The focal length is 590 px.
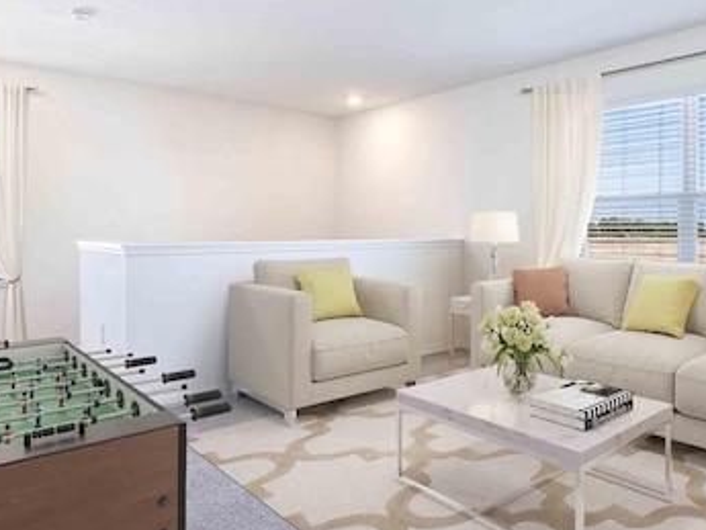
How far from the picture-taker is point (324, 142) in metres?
6.67

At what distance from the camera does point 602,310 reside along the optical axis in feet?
11.8

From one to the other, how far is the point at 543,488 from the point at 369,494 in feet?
2.41

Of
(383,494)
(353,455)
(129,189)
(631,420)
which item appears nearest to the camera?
(631,420)

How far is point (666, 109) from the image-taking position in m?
3.80

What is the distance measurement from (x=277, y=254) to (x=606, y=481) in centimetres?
253

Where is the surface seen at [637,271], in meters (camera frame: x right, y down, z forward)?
(1.81, 0.04, 3.52)

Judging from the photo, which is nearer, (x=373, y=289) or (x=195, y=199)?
(x=373, y=289)

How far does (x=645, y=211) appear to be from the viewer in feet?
12.9

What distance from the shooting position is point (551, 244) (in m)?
4.33

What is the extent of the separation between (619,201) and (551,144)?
678 millimetres

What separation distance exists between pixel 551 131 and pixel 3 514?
4149 mm

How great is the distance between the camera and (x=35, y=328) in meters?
5.01

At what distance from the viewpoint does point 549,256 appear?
14.3ft

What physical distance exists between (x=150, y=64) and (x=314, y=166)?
2153mm

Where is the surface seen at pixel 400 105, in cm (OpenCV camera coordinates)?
(50, -158, 589)

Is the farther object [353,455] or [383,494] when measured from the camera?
[353,455]

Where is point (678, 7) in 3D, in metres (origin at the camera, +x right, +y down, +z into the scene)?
(1.90, -1.51, 3.25)

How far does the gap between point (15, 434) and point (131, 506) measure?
35 centimetres

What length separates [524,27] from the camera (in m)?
3.69

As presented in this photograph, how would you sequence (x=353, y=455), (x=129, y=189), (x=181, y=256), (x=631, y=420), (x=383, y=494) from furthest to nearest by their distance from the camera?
(x=129, y=189)
(x=181, y=256)
(x=353, y=455)
(x=383, y=494)
(x=631, y=420)

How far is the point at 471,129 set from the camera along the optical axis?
511cm

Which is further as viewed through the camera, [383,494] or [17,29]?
[17,29]
